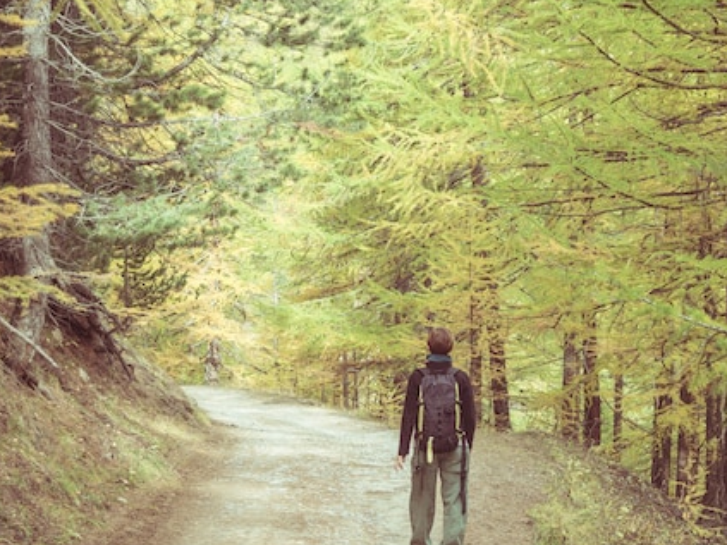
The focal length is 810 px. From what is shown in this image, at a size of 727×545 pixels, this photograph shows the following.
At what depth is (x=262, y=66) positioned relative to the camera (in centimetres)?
1163

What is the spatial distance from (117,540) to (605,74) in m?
6.95

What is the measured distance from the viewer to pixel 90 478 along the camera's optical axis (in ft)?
30.3

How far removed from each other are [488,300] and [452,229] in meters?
1.52

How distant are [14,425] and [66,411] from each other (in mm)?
1719

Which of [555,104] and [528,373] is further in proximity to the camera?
[528,373]

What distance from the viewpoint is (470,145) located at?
12.1m

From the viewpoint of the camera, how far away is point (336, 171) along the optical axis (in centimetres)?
1815

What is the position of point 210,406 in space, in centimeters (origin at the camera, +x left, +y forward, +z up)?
(431, 2288, -379)

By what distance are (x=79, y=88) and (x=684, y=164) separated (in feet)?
25.8

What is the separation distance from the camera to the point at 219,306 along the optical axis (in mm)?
28144

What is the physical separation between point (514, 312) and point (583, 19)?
6435mm

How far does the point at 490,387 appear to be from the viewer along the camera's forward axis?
57.8ft

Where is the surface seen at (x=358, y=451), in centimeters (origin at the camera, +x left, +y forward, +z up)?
(9, 1399, -311)

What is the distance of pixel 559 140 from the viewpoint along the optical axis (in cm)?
876

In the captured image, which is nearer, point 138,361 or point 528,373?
point 138,361

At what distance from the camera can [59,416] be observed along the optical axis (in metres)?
10.3

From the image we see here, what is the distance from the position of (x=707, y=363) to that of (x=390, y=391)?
595 inches

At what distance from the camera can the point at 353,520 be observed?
29.7 feet

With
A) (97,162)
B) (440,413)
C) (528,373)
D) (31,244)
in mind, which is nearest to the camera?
(440,413)

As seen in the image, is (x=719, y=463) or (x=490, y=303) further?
(x=490, y=303)

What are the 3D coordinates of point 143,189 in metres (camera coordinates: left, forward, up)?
(3.16, 11.75, 1.18)

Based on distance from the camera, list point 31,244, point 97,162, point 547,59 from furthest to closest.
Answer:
1. point 97,162
2. point 31,244
3. point 547,59
